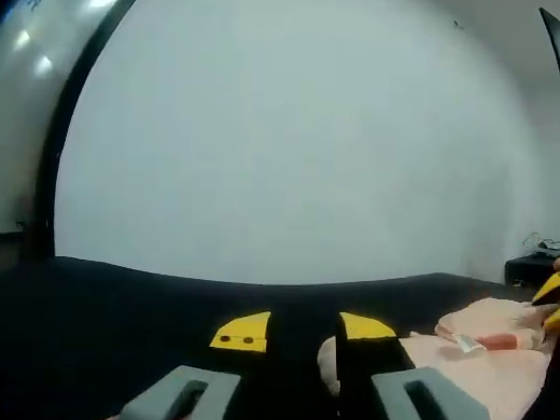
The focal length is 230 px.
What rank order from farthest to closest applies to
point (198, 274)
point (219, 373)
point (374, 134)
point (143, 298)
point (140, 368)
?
point (374, 134), point (198, 274), point (143, 298), point (140, 368), point (219, 373)

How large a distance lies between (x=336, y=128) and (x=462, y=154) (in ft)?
1.866

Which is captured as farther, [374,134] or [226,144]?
[374,134]

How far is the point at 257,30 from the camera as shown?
0.510 metres

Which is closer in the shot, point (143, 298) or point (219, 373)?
point (219, 373)

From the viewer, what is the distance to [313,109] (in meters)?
0.543

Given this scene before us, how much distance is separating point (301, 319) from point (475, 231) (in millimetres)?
872

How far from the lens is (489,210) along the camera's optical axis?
2.316 ft

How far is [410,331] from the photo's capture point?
0.229m

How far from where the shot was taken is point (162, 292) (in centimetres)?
34.4

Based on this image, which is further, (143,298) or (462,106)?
(462,106)

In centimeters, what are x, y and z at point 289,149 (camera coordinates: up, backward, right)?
(14.4, -52.8, 2.0)

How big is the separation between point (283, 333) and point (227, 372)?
0.204m

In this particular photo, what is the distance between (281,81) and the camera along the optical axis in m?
0.525

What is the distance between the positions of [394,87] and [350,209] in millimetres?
442

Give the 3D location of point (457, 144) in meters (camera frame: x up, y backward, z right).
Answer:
(0.258, -0.653, 0.667)

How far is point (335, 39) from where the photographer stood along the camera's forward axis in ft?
1.838

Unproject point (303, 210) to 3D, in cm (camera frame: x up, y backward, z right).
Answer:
(-0.1, -53.5, 5.4)

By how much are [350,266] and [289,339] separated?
1.229ft

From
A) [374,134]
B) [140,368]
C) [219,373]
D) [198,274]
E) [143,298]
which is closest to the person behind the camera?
[219,373]

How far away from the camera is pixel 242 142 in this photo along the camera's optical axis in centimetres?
50.5

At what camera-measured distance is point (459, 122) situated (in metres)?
0.656

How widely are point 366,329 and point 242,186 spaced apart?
449mm
